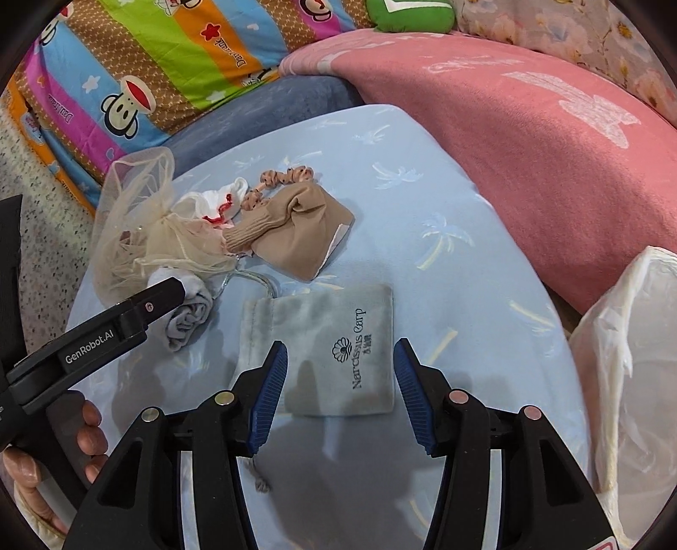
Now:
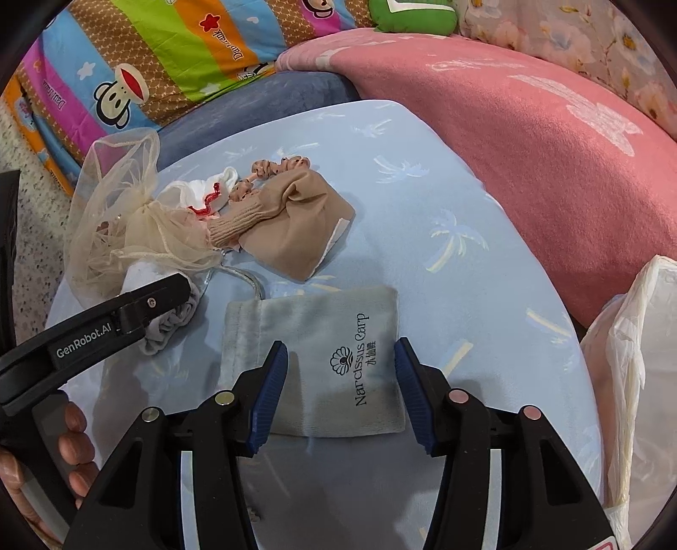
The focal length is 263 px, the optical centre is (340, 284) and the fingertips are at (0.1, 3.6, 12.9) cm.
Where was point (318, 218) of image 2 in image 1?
[319, 225]
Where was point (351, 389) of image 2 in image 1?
[349, 374]
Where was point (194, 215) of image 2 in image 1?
[209, 224]
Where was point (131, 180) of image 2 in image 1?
[149, 194]
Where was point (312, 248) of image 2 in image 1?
[315, 253]
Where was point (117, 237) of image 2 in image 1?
[138, 246]
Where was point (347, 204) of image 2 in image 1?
[347, 210]
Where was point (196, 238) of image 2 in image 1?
[212, 245]
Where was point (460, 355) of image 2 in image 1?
[446, 341]
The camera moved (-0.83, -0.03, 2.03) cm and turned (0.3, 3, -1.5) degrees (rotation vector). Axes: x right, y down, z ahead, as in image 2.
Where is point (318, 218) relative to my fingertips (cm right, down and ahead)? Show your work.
Match in image 1: (319, 225)
Lens distortion: small
With the camera's turn undone = (319, 225) rotated by (-0.3, -3, 1.5) degrees = (307, 225)
Disparity in x = 307 - 318 = -11 px
Pixels from centre = 307 - 340 = -33 px
Depth = (focal length * move right - pixels from centre * move ahead) / disparity = (263 * (-0.83) - (-33) * 2.03) / (-11) = (-218.29 - (-66.99)) / (-11) = -151.3 / (-11) = 13.8 cm
Right of the camera = (x - centre x) * depth / focal length = (318 - 340) * 13.8 / 263 = -1.2 cm
Down from the camera = (y - centre y) * depth / focal length = (218 - 284) * 13.8 / 263 = -3.5 cm
Offset = (right, down, depth) - fingertips = (-1.2, -3.5, 13.8) - (0.1, 3.6, 12.9) = (-1.3, -7.1, 0.9) cm
Would the fingertips close on that exact spot? no
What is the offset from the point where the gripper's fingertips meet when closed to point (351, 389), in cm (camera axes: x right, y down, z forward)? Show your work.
Match in image 1: (349, 374)
Lens distortion: small
With the camera's turn undone = (349, 374) rotated by (-0.3, -3, 1.5) degrees = (333, 376)
Disparity in x = 333 - 351 = -18 px
Pixels from centre = 333 - 340 = -7 px
Depth = (focal length * move right - pixels from centre * move ahead) / disparity = (263 * (-0.83) - (-7) * 2.03) / (-18) = (-218.29 - (-14.21)) / (-18) = -204.08 / (-18) = 11.3 cm
Right of the camera: about 0.5 cm
Down from the camera: about 4.8 cm
Offset = (right, down, depth) - fingertips = (0.5, 4.8, 11.3) - (0.1, 3.6, 12.9) = (0.4, 1.2, -1.6) cm
Would the fingertips close on that exact spot? yes
